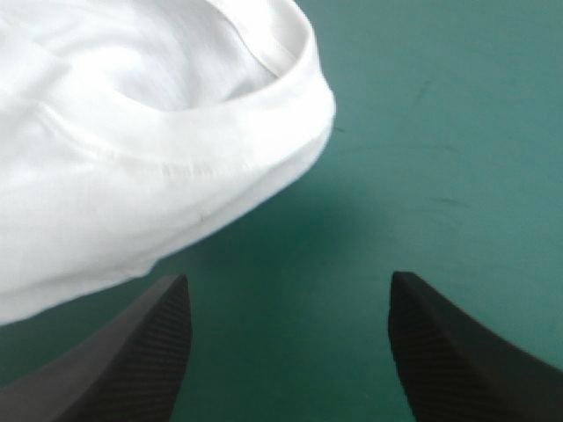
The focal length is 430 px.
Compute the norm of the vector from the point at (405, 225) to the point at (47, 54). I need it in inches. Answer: Roughly 6.2 in.
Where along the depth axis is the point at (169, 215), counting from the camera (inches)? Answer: Roughly 6.8 in.
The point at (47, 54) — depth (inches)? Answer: Roughly 6.6 in.
